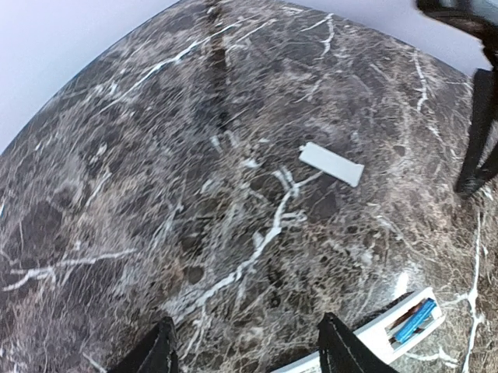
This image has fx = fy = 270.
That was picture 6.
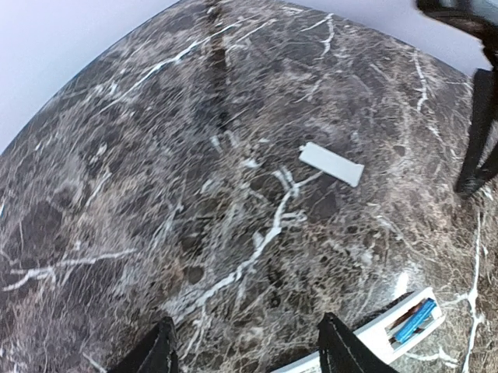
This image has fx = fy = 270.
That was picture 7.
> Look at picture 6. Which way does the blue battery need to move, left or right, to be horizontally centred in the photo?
Left
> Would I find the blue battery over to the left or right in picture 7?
Right
